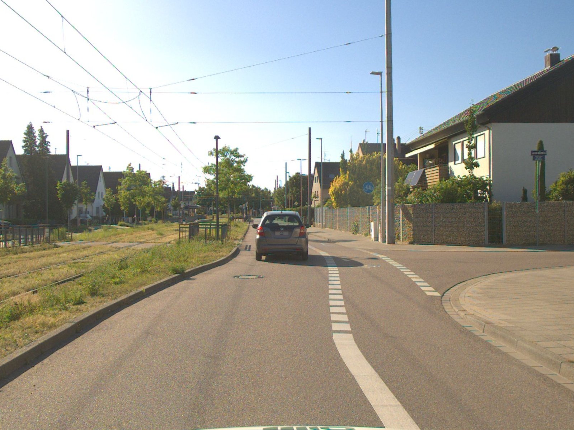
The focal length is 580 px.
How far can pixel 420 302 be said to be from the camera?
399 inches

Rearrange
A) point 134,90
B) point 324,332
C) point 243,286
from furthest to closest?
1. point 134,90
2. point 243,286
3. point 324,332

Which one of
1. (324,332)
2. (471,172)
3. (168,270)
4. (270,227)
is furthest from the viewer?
(471,172)

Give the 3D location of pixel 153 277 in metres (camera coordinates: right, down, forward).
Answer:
(-2.88, 1.28, 12.44)

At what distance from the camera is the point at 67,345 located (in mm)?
6567

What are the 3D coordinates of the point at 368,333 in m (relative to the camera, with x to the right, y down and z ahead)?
(1.05, 1.46, 7.48)

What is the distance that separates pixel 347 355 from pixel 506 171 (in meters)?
26.2

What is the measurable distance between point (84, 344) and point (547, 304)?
7.16m

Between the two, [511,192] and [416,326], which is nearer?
[416,326]

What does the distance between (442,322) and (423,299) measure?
6.66 feet

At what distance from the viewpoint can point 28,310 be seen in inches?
329

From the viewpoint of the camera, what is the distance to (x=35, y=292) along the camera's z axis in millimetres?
10931

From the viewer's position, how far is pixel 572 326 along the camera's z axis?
7.52 m

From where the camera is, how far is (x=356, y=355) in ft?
21.0

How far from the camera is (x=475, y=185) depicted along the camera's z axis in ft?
89.9

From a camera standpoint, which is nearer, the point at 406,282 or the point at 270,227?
the point at 406,282

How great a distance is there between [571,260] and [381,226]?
14249 millimetres

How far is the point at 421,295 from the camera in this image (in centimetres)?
1089

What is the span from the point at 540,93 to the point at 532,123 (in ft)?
5.12

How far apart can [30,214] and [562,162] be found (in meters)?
54.8

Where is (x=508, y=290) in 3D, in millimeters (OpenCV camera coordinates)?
(4392, 1419, 11578)

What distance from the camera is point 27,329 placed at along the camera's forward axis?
6982 millimetres

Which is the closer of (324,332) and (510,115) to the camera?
(324,332)
